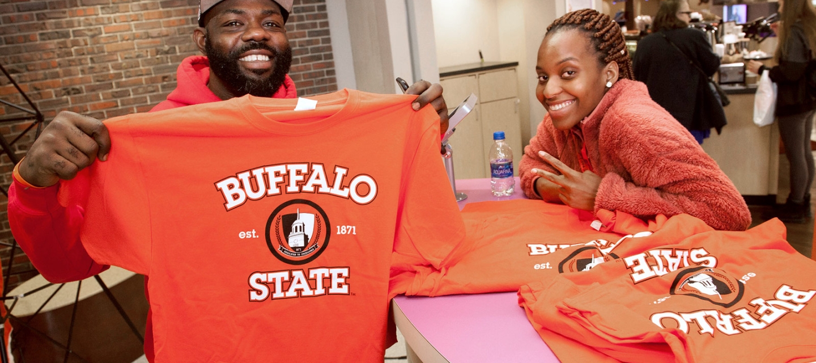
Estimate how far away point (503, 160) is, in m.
2.08
